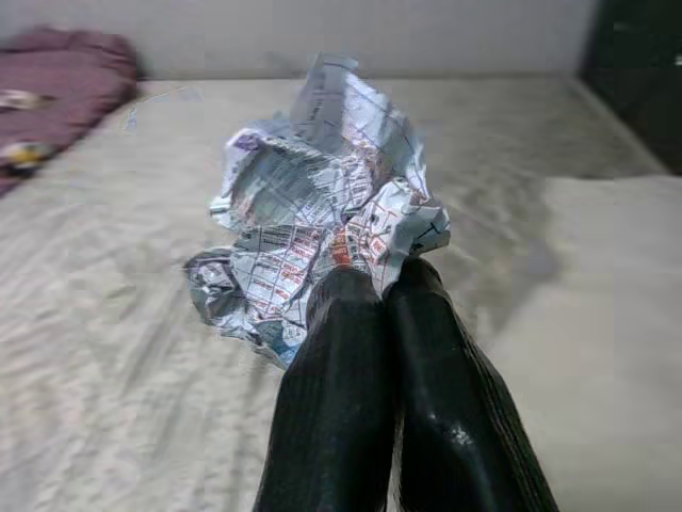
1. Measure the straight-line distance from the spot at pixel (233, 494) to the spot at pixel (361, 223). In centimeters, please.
38 cm
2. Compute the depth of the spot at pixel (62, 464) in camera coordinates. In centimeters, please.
42 cm
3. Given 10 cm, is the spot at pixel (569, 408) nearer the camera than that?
no
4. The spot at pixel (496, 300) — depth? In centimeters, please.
55 cm
